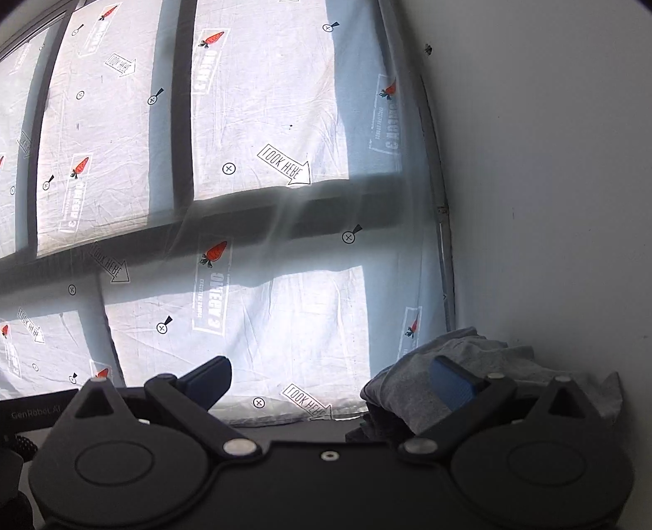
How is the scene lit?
It is backlit by bright daylight coming through the window, which leaves the foreground dark.

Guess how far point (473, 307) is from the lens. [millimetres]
599 mm

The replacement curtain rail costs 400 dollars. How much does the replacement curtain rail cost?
The replacement curtain rail costs 400 dollars.

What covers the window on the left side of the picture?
A thin, light-coloured curtain printed with carrots, arrows and other small designs covers it.

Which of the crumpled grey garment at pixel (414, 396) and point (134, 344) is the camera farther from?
point (134, 344)

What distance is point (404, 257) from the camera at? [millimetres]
668 mm

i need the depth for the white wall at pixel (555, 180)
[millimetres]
321 mm

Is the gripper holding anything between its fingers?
No, the gripper is open with nothing held between its fingers.

